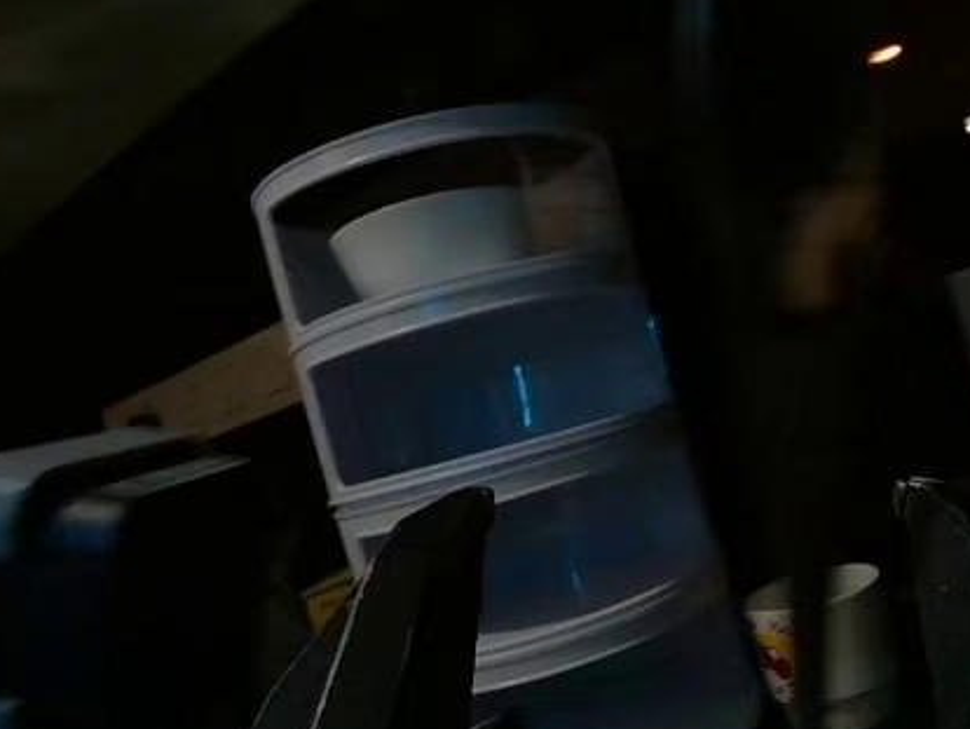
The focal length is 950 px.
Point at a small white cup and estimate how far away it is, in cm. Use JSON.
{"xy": [451, 235], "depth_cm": 58.7}
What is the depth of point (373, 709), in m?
0.070
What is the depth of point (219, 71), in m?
0.914
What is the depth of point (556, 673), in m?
0.513
